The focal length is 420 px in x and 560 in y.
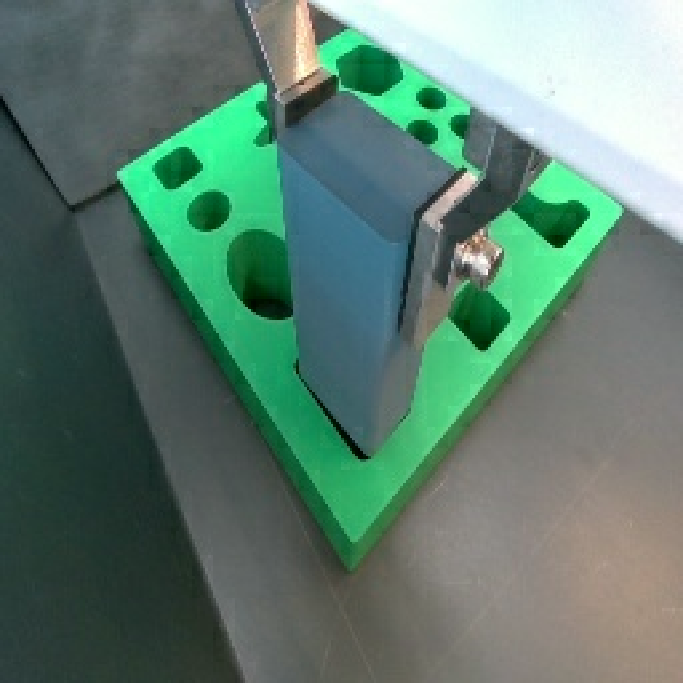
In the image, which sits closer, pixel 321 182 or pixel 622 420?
pixel 321 182

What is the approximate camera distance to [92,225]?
31.7 centimetres

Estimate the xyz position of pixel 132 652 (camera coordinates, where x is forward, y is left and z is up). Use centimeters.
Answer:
(14.5, 7.0, -8.1)

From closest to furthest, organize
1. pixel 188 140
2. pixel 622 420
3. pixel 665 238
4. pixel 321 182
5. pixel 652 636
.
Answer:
1. pixel 321 182
2. pixel 652 636
3. pixel 622 420
4. pixel 188 140
5. pixel 665 238

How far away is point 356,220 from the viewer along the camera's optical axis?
0.387ft

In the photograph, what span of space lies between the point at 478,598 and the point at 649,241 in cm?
25.0

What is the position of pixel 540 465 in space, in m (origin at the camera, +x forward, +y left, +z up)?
(0.241, -0.120, -0.053)

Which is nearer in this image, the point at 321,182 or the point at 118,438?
the point at 321,182

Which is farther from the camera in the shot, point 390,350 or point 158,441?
point 158,441

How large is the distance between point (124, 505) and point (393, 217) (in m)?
0.156

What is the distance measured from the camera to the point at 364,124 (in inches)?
5.31

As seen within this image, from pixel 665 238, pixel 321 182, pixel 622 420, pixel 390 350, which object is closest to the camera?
pixel 321 182

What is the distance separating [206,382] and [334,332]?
132 millimetres

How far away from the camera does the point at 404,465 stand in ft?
0.621

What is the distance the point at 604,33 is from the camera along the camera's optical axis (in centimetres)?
6.0

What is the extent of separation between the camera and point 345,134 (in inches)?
5.22

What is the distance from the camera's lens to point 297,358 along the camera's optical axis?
0.697 feet

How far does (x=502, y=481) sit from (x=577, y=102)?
20.3cm

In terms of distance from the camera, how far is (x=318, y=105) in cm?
14.0

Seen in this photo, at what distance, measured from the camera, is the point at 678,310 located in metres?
0.287

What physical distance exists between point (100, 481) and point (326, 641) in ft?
0.394

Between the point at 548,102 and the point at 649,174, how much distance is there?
0.017 meters

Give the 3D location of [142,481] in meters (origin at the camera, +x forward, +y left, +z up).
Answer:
(0.213, 0.098, -0.053)
